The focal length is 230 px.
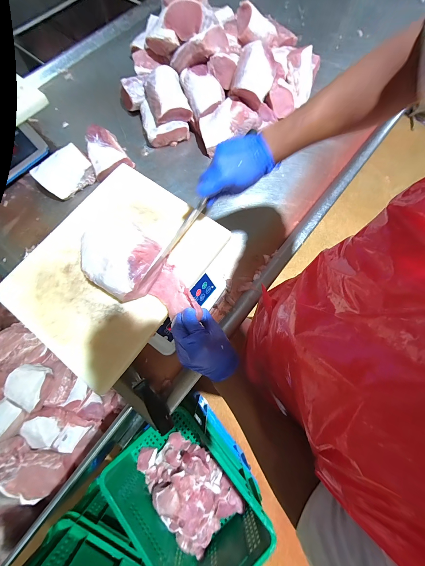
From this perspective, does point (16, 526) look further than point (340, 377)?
Yes

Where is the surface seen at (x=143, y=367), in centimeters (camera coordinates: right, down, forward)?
(-16.8, 20.5, 54.9)

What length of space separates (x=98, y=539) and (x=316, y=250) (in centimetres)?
173.4

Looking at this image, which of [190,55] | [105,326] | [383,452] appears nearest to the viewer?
[383,452]

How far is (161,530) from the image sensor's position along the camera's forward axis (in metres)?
0.839

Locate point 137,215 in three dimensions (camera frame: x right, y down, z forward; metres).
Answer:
(-0.157, -0.141, 0.470)

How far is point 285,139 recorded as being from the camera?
348mm

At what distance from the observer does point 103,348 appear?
0.397 metres

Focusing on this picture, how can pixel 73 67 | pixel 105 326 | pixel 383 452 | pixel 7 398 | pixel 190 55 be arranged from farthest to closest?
pixel 73 67
pixel 7 398
pixel 190 55
pixel 105 326
pixel 383 452

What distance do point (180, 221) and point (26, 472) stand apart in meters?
0.930

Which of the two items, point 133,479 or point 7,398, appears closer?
point 7,398

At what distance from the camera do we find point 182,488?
871mm

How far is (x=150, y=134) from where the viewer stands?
0.740 m

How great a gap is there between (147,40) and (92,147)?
39.9 centimetres

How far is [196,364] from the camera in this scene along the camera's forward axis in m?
0.336

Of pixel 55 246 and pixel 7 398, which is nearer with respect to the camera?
pixel 55 246

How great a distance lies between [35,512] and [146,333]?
0.914m

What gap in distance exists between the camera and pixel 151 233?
45.7cm

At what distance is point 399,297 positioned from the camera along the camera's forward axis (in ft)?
0.558

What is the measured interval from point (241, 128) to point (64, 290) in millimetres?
679

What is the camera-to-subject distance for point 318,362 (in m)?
0.191

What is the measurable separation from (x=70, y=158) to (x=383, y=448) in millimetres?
895

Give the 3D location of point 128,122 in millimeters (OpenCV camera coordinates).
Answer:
(-307, -586, 825)
